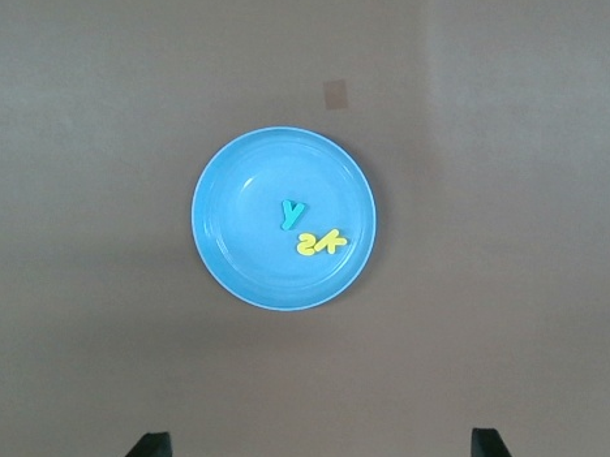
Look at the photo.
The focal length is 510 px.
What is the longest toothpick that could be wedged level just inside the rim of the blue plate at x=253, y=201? 185 millimeters
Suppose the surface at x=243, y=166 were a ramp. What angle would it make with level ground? 23 degrees
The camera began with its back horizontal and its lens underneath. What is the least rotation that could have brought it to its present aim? 10 degrees
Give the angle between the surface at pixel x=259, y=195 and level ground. 1 degree
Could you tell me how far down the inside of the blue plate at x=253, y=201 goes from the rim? 20 millimeters
